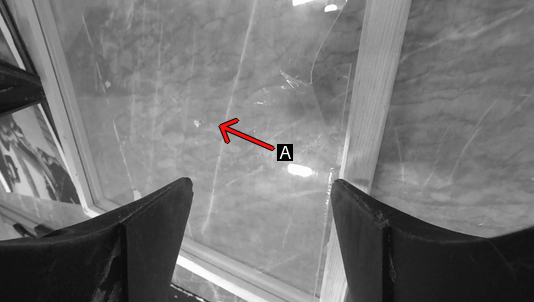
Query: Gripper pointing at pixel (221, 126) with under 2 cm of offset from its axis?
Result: No
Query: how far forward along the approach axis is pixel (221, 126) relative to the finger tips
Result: 7.1 cm
